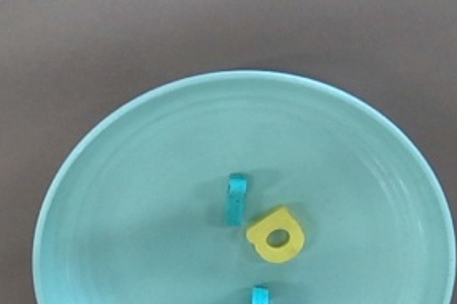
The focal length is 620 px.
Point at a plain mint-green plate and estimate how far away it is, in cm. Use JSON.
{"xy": [145, 279], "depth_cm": 31.0}
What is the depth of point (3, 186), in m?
0.295
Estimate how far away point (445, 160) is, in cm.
29.6
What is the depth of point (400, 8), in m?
0.269
